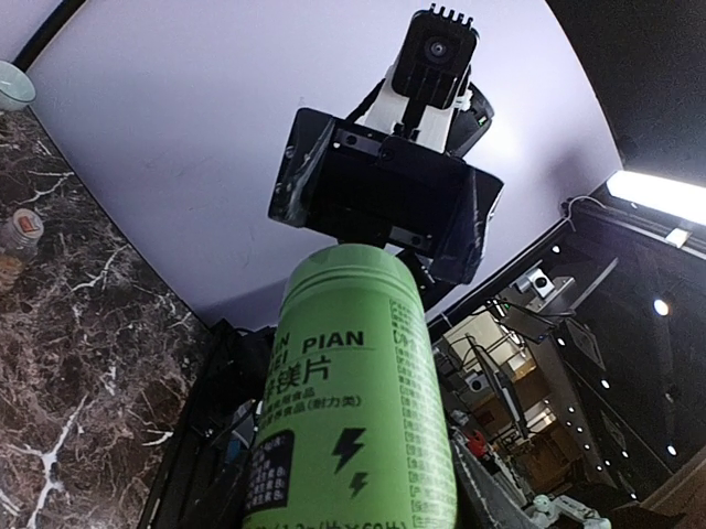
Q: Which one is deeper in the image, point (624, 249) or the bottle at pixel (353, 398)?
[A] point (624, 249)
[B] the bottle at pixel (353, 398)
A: A
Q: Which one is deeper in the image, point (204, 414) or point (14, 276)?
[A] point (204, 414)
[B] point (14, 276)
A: A
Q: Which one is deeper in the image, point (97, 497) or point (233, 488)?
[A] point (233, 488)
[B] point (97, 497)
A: B
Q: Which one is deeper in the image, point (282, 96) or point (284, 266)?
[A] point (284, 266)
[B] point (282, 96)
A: A
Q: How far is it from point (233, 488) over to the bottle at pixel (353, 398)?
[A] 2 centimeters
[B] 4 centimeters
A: B
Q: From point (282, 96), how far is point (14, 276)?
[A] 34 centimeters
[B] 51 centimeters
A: B
